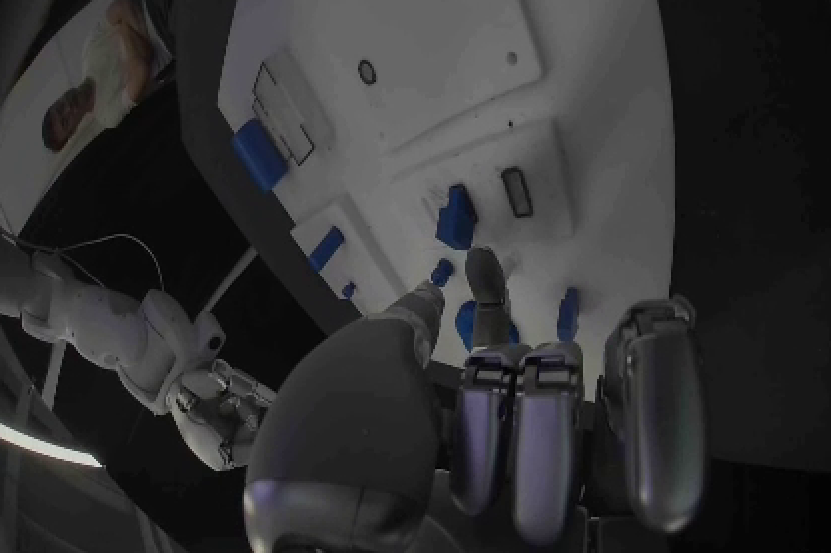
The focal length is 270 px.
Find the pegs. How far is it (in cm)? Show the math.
Pixel: (456, 212)
Opposite edges: (440, 212), (476, 220)
Apparent size = √((476 − 440)² + (220 − 212)²) = 37 px
Actual size ≈ 2.1 cm
Depth = focal length × actual size / apparent size = 270 × 2.1 / 37 = 15.3 cm
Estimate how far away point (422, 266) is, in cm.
23.0
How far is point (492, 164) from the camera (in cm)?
12.6
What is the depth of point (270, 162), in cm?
21.8
